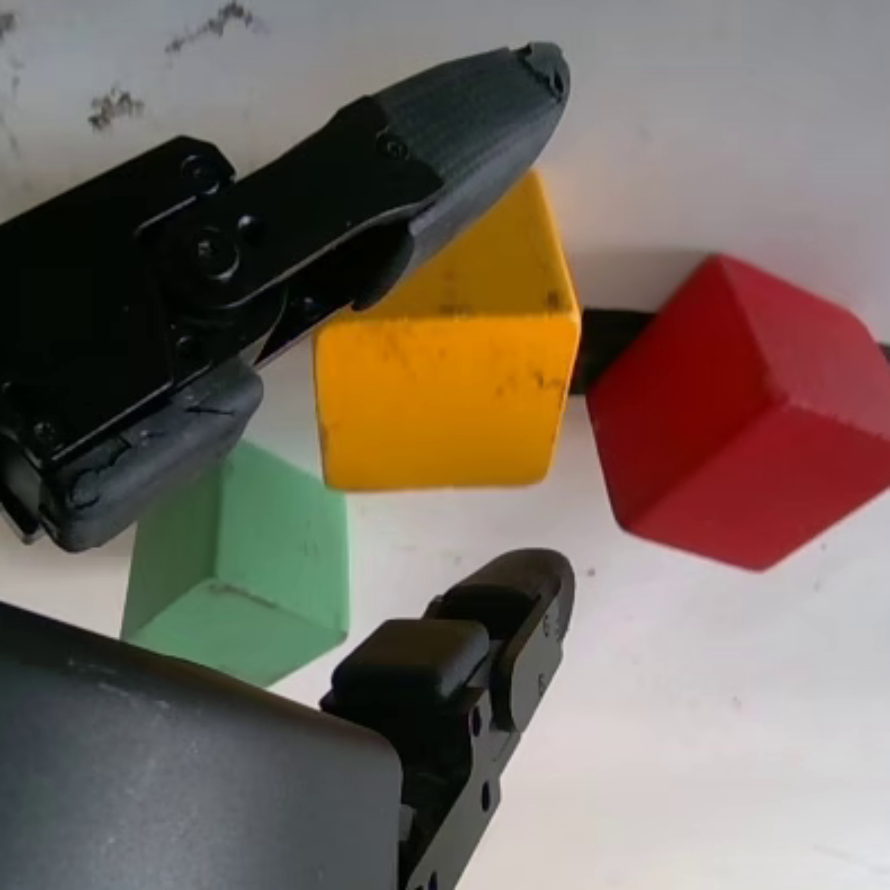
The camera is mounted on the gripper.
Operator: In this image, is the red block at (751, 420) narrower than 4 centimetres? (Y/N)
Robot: N
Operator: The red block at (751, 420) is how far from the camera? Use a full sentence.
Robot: The camera sees the red block at (751, 420) at a depth of 17.2 centimetres.
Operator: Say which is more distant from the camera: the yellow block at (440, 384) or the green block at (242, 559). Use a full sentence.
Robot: Of the yellow block at (440, 384) and the green block at (242, 559), the camera is farther from the green block.
